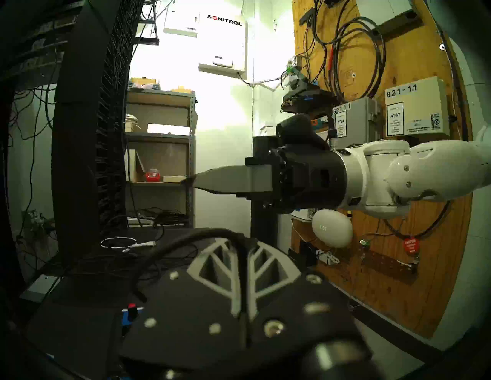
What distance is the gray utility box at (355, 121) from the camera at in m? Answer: It's about 0.856 m away.
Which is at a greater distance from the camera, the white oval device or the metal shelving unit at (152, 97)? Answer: The metal shelving unit is farther.
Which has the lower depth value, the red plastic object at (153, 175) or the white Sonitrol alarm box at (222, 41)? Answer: The red plastic object is nearer the lens.
